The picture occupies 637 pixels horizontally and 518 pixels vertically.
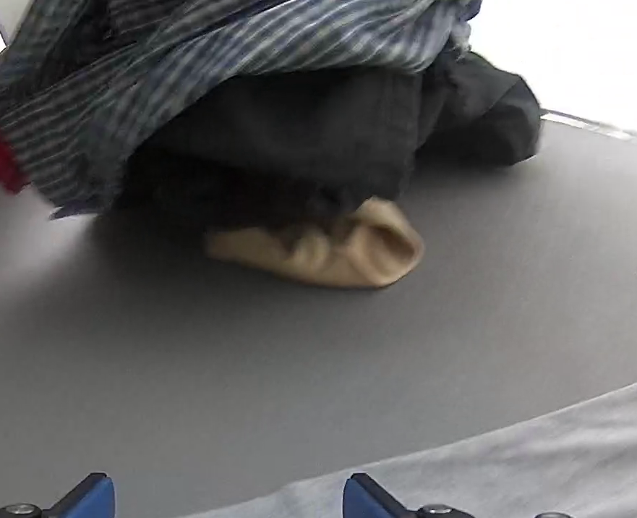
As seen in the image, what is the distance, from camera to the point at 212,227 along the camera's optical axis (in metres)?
0.378

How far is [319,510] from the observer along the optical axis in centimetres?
21.3

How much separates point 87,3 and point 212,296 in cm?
20.9

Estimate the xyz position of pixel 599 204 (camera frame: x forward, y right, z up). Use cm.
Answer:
(43.6, 25.3, 5.8)

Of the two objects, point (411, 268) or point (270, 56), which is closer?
point (270, 56)

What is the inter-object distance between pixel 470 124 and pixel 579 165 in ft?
0.478

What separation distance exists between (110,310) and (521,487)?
272 mm

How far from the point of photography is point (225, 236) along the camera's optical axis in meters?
0.375

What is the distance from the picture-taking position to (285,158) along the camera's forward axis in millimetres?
274

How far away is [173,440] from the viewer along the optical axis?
246 millimetres

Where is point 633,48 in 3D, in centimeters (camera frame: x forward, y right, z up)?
(51.5, 37.0, 25.6)

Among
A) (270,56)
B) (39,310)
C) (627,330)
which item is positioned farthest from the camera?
(39,310)

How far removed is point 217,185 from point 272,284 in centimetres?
7.4

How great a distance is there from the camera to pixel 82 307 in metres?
0.342

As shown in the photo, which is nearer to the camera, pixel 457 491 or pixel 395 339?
pixel 457 491

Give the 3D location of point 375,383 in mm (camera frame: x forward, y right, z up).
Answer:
(275, 31, -64)

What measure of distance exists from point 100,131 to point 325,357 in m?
0.180

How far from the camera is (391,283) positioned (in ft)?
1.129

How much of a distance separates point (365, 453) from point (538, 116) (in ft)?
1.221

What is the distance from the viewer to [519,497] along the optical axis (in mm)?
213

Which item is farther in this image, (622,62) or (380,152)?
(622,62)

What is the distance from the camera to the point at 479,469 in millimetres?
227

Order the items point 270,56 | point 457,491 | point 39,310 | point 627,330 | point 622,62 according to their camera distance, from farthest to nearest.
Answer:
point 622,62 → point 39,310 → point 627,330 → point 270,56 → point 457,491
